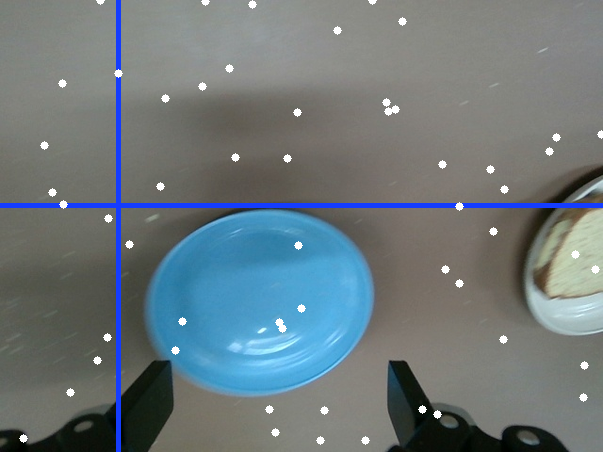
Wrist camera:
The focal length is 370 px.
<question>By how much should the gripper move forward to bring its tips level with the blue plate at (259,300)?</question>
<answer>183 millimetres</answer>
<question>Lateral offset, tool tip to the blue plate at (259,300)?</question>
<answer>left: 33 millimetres</answer>
